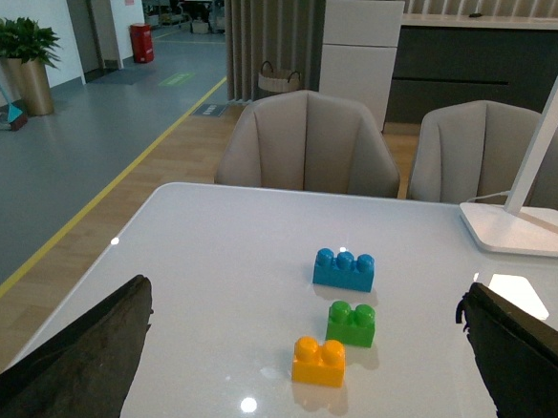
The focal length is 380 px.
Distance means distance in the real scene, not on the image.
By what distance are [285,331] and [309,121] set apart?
61.6 centimetres

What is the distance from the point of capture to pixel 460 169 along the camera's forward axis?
97.9 cm

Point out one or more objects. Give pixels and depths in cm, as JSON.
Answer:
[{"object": "yellow block", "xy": [318, 362], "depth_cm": 45.1}]

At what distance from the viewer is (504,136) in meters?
0.965

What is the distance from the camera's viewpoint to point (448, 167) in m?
0.976

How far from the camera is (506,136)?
0.964 meters

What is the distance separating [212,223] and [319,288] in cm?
28.1

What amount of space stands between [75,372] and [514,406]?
0.293ft

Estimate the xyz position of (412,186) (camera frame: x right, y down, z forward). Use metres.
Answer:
(0.340, -0.057, 0.979)

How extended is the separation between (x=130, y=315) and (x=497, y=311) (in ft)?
0.273

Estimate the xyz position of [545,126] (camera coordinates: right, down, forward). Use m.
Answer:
(0.498, -0.155, 0.719)

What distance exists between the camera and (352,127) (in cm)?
98.1

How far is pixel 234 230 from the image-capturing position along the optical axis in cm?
77.4

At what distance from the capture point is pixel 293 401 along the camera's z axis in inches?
17.95

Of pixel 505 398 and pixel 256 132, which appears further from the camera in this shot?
pixel 256 132

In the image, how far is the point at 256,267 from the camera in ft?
2.208

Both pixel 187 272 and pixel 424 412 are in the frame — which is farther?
pixel 187 272

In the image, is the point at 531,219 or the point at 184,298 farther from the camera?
the point at 531,219
